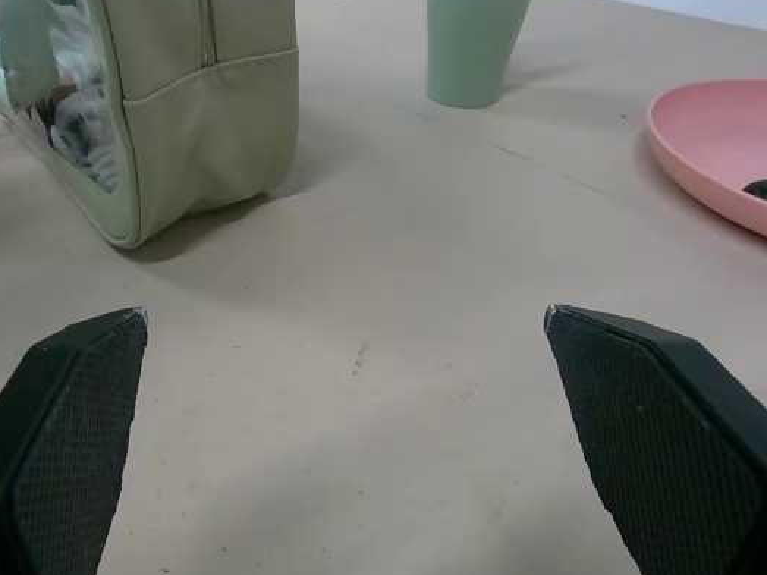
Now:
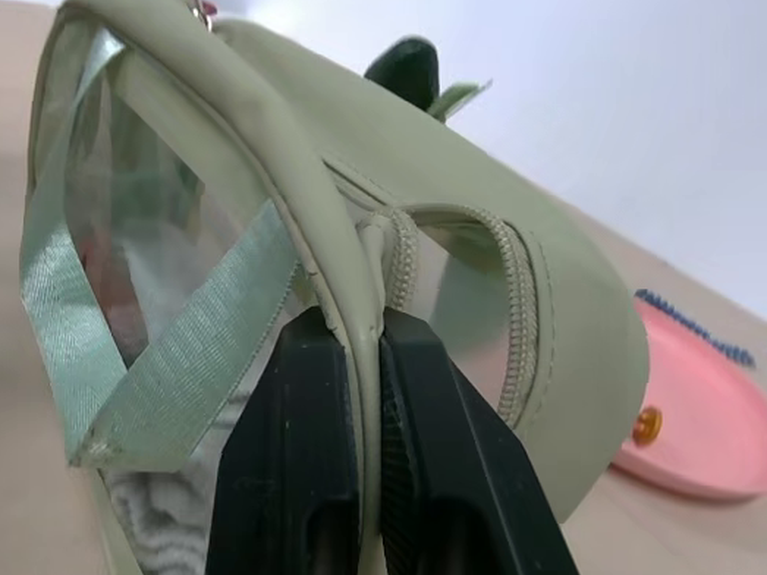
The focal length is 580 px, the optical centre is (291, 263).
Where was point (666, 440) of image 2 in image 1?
out of view
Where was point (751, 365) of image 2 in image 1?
out of view
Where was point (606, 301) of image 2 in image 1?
moved
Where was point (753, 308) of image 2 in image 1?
out of view
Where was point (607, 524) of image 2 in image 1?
out of view
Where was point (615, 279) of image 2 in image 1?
moved
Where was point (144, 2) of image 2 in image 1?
out of view
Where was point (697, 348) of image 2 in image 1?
out of view
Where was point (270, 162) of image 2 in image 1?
out of view
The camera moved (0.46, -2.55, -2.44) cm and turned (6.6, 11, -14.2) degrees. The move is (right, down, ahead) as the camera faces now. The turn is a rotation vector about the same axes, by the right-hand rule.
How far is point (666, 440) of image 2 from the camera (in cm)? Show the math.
Same point in image 1: out of view, so can't triangulate
Depth by eye ≈ 33.3 cm
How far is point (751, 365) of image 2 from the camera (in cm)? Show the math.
Same point in image 1: out of view, so can't triangulate
Depth by eye ≈ 47.4 cm
